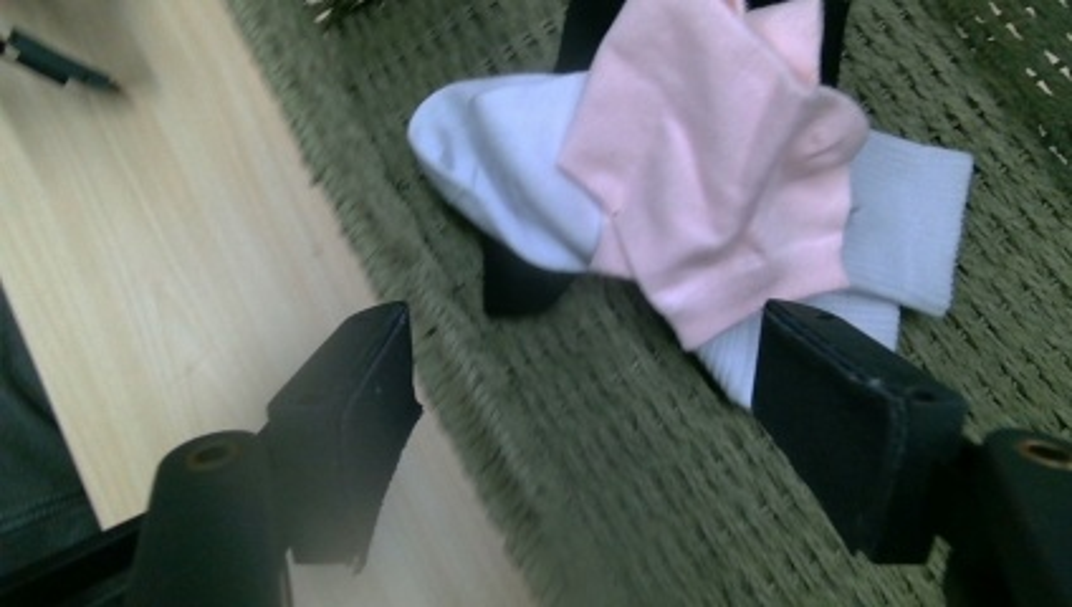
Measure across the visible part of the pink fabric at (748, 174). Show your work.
Actual size ~ 10.1 cm
Endpoints: (567, 174), (848, 174)
Apparent size = 848 - 567 = 281 px
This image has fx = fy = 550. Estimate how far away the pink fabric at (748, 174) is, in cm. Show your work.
Depth = focal length * actual size / apparent size = 550 * 10.1 / 281 = 19.8 cm
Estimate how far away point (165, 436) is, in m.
0.256
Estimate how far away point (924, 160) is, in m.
0.223
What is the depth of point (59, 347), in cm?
26.6
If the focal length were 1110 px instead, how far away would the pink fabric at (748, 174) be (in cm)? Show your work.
Depth = focal length * actual size / apparent size = 1110 * 10.1 / 281 = 39.9 cm
